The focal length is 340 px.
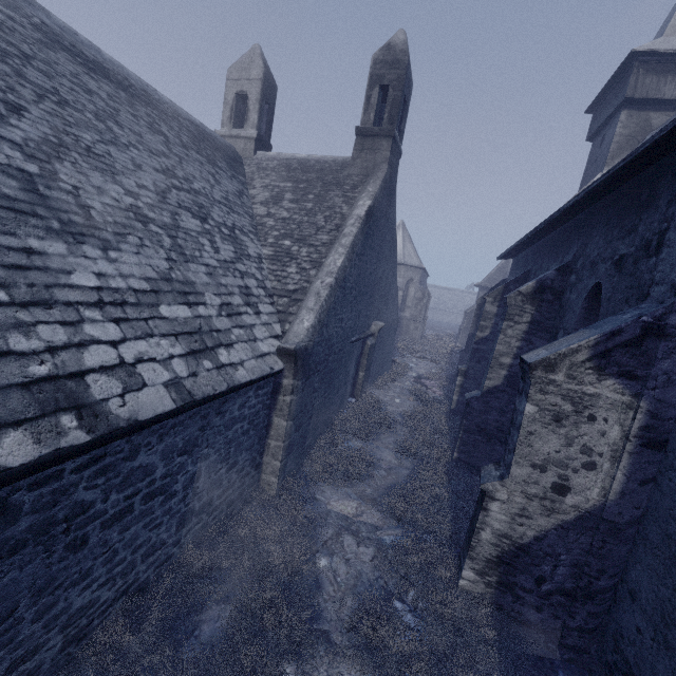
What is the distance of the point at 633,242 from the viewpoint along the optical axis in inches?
206

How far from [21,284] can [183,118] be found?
31.8 feet

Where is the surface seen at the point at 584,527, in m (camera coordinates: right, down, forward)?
(3.28, 2.52, 4.50)

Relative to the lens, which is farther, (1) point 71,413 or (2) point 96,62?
(2) point 96,62

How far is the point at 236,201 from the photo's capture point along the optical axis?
9.69 m

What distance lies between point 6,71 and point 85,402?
5.50 meters

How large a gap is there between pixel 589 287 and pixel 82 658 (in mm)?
9019

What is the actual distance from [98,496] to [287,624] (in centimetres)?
287

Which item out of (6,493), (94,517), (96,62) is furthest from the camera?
(96,62)

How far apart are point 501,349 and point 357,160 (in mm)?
7759

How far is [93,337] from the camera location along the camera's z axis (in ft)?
11.5

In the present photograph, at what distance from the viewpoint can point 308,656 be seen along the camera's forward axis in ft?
13.5

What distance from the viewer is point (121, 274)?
438 cm

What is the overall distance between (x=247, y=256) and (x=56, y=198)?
406cm

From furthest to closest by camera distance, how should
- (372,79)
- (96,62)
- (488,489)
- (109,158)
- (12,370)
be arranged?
(372,79) → (96,62) → (109,158) → (488,489) → (12,370)

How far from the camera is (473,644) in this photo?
4348 millimetres

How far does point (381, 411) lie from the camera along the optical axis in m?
12.2

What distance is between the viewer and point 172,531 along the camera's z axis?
15.0 feet

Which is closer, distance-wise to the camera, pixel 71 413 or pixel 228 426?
pixel 71 413

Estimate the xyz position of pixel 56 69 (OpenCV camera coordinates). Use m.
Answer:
(-5.13, -4.90, 6.16)

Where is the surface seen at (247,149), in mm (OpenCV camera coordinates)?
(-3563, -7439, 13336)

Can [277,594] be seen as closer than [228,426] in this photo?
Yes

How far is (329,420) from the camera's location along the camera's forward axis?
1013 centimetres
